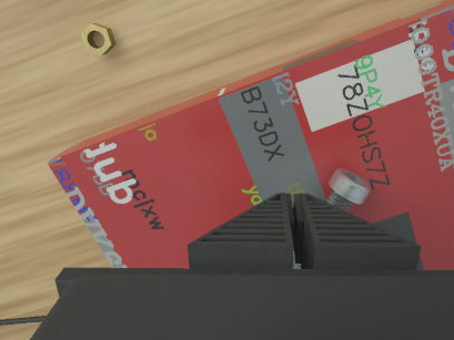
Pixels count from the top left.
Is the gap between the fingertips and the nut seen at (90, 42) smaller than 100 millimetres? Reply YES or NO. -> NO
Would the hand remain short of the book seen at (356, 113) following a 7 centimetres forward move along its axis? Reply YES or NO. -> NO
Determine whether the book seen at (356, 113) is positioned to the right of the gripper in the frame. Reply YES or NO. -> YES
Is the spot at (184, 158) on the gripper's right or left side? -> left
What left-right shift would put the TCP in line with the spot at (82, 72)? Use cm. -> 10.3 centimetres to the left
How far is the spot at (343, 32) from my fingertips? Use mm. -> 98 millimetres
